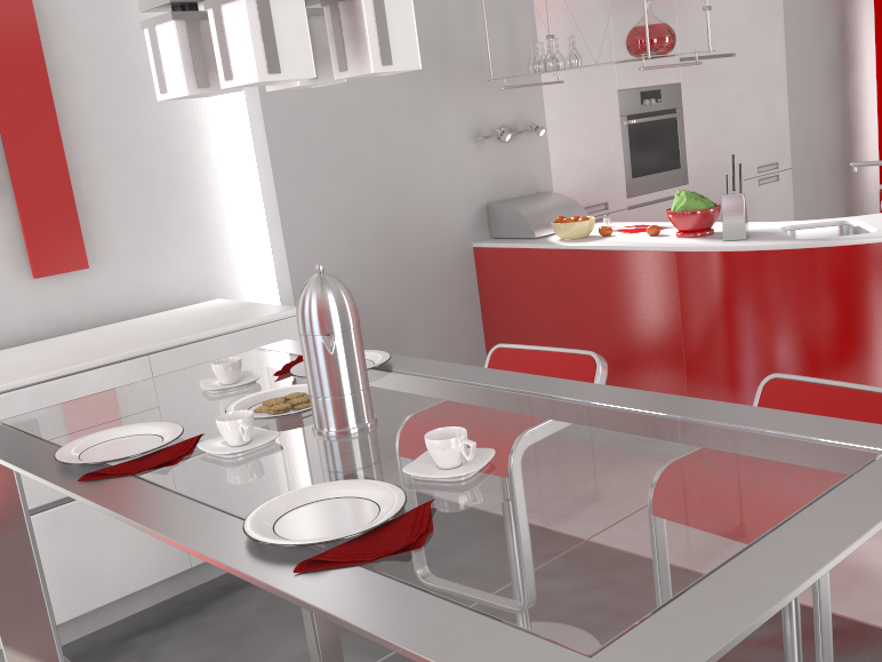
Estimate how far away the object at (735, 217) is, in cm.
407.3
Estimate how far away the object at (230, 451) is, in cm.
171.1
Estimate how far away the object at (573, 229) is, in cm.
465.0
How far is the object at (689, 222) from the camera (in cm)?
429.5
